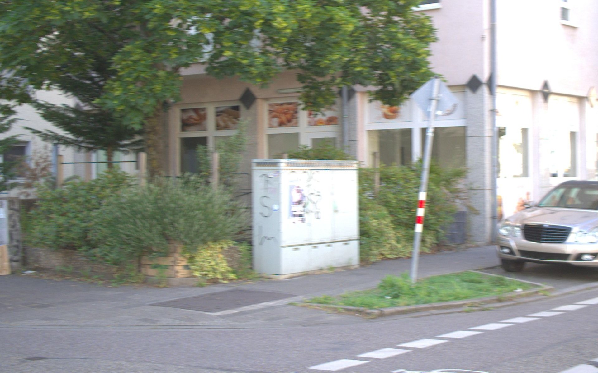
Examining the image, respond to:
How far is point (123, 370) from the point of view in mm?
8299

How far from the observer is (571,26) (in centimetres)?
2396

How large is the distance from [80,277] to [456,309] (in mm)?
5716

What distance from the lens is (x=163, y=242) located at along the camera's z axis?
1387 centimetres

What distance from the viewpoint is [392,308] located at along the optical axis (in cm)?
1206

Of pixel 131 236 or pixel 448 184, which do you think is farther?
pixel 448 184

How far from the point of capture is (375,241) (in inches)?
659

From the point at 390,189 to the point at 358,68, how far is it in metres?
2.90

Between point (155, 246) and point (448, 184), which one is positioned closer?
point (155, 246)

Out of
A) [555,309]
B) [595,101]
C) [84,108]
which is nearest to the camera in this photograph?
[555,309]

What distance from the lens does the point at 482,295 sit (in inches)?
521

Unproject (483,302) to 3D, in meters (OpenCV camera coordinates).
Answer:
(2.19, 1.40, 12.50)

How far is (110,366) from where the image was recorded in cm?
856

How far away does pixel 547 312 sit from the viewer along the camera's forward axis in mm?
12200

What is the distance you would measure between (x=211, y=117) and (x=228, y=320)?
14871 millimetres

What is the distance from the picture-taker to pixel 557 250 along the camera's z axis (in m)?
15.1

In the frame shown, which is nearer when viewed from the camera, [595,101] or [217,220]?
[217,220]

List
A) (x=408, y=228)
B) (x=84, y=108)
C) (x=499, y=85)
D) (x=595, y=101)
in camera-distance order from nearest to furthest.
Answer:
(x=408, y=228)
(x=499, y=85)
(x=595, y=101)
(x=84, y=108)

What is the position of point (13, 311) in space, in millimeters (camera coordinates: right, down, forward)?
(-3245, 1468, 12202)

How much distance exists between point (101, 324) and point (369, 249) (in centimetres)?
621

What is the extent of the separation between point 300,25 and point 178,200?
9.55ft

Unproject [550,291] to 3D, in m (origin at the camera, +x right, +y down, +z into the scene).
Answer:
(3.26, 1.39, 13.70)

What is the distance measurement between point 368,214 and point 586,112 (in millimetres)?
10344
